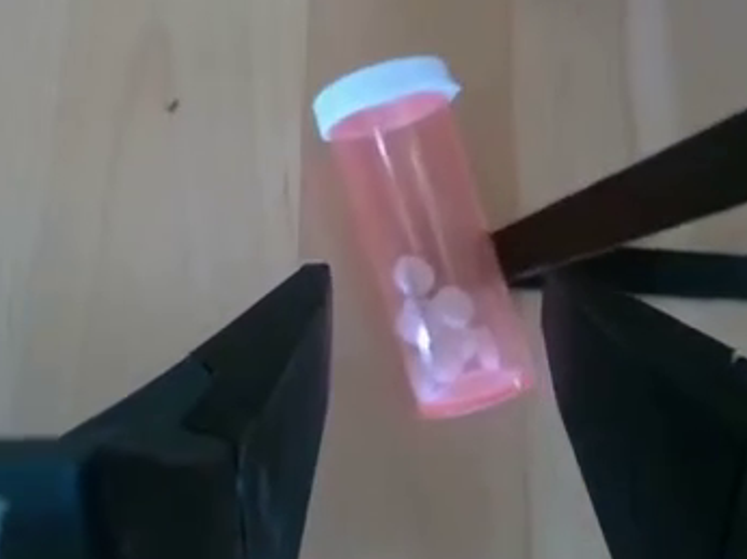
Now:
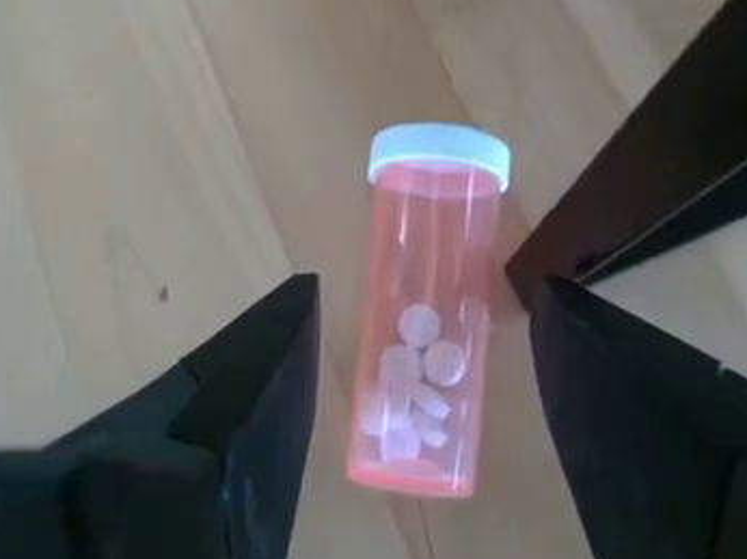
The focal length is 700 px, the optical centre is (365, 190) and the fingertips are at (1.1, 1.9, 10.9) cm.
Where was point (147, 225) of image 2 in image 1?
[189, 41]
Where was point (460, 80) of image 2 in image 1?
[519, 59]
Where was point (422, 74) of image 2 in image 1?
[490, 37]
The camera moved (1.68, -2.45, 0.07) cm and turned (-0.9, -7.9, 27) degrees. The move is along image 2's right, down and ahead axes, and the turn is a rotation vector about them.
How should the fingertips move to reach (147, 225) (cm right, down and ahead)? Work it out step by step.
In image 1: (189, 41)
Lens distortion: small
Without the rotation = (189, 41) rotated by (0.9, 7.9, -27) degrees = (236, 106)
Parallax in y = 106 - 225 = -119 px
Pixels from centre = 106 - 190 = -84 px
Depth = (focal length × move down - pixels from centre × move ahead) / parallax = (700 × (-2.45) - (-84) × 0.07) / (-119) = (-1715 - (-5.88)) / (-119) = -1709.12 / (-119) = 14.4 cm
Right of the camera = (x - centre x) × depth / focal length = (147 - 365) × 14.4 / 700 = -4.5 cm
Down from the camera = (y - centre y) × depth / focal length = (225 - 190) × 14.4 / 700 = 0.7 cm
From the fingertips = (right, down, depth) - fingertips = (-4.5, 0.7, 14.4) - (1.1, 1.9, 10.9) = (-5.6, -1.2, 3.5) cm
Would the fingertips close on that exact spot? no
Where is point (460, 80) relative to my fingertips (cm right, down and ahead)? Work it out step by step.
In image 1: (519, 59)
Lens distortion: small
Without the rotation = (519, 59) rotated by (0.9, 7.9, -27) degrees = (538, -37)
Parallax in y = -37 - 80 = -117 px
Pixels from centre = -37 - 190 = -227 px
Depth = (focal length × move down - pixels from centre × move ahead) / parallax = (700 × (-2.45) - (-227) × 0.07) / (-117) = (-1715 - (-15.89)) / (-117) = -1699.11 / (-117) = 14.5 cm
Right of the camera = (x - centre x) × depth / focal length = (460 - 365) × 14.5 / 700 = 2.0 cm
Down from the camera = (y - centre y) × depth / focal length = (80 - 190) × 14.5 / 700 = -2.3 cm
From the fingertips = (right, down, depth) - fingertips = (2.0, -2.3, 14.5) - (1.1, 1.9, 10.9) = (0.9, -4.2, 3.6) cm
Would the fingertips close on that exact spot? no
